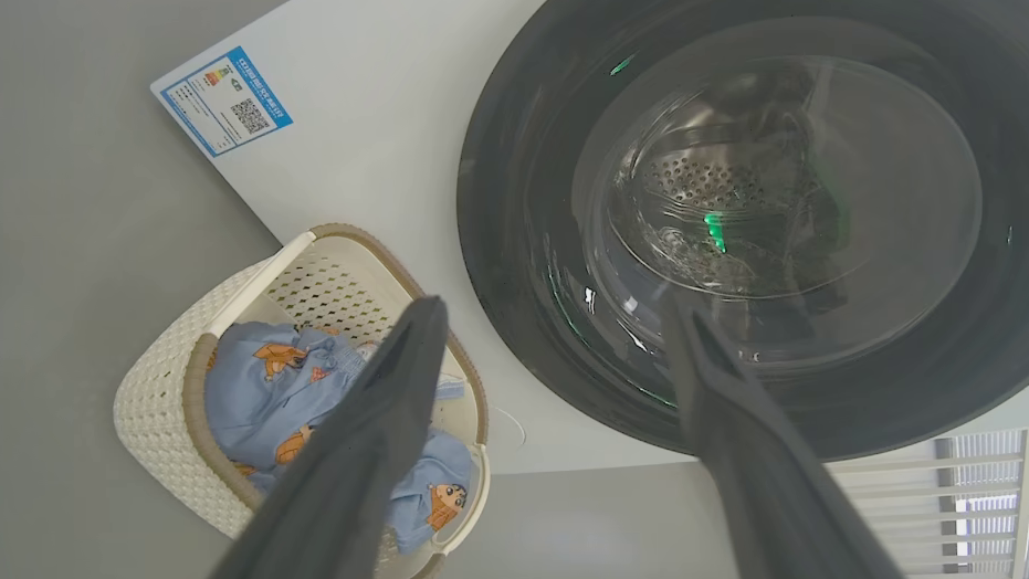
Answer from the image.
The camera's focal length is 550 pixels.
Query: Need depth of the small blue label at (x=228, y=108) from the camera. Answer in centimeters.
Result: Roughly 44.0 centimeters.
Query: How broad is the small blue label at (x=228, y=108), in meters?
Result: Roughly 0.065 meters.
